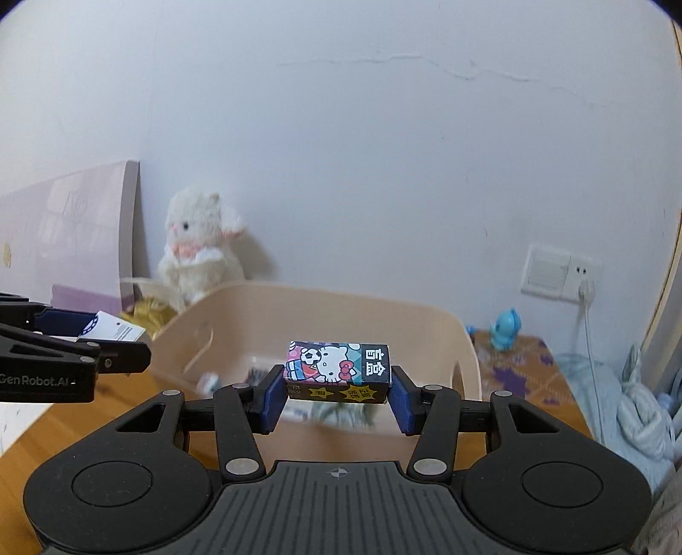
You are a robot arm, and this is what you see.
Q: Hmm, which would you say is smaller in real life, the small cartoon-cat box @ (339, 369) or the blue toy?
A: the small cartoon-cat box
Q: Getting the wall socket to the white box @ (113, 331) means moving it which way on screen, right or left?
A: left
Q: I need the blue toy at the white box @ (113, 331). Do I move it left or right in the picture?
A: left
